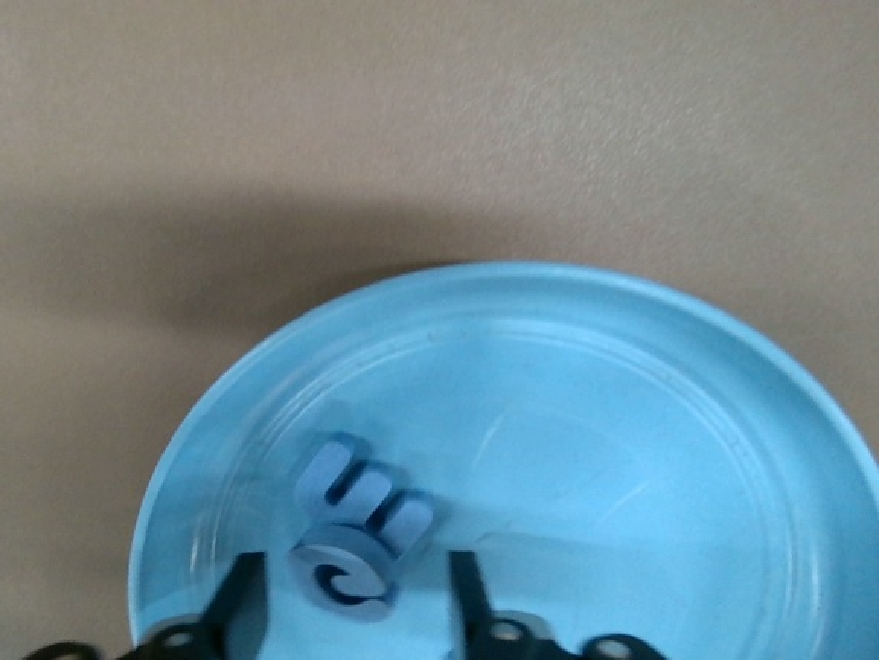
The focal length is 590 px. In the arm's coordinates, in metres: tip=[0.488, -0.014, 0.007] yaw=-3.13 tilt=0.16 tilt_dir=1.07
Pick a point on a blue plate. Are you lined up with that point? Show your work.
Blue plate: pixel (695, 397)
Spot straight below the gripper: (356, 582)
Offset right in the image ≈ 0.089 m
Offset up in the image ≈ 0.053 m
Image right, in the arm's axes = (cos(yaw), sin(yaw)) = (cos(-3.13), sin(-3.13)) = (-1.000, -0.012)
Image up, in the arm's axes = (-sin(yaw), cos(yaw)) = (0.012, -1.000)
Move = offset right × image right + offset up × image up = 0.089 × (-1.000, -0.012) + 0.053 × (0.012, -1.000) = (-0.088, -0.054) m
Target = tip + move = (0.488, -0.014) + (-0.088, -0.054) = (0.400, -0.068) m
Length of the move = √((-0.088)² + (-0.054)²) = 0.103 m
Lined up (within 0.02 m)? 0.103 ≥ 0.02, so no
